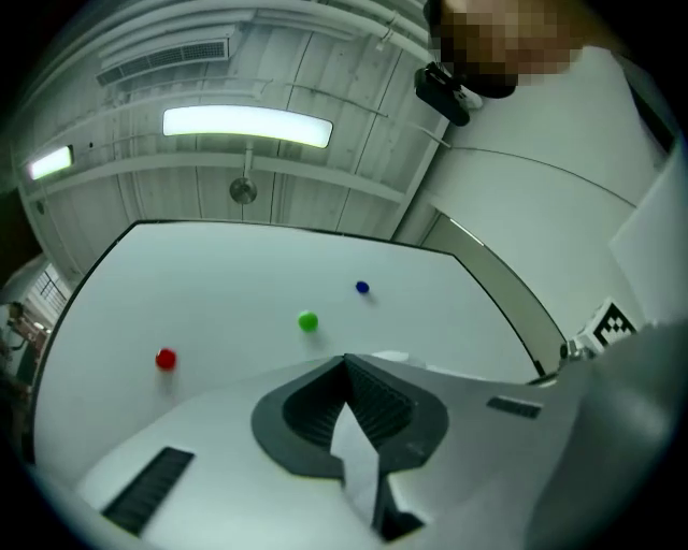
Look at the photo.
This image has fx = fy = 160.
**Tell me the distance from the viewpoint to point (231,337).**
182 mm

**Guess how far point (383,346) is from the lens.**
240 mm

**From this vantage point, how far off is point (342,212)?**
1682 mm

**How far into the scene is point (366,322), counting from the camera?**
266 mm

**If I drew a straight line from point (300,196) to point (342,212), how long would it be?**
477 mm

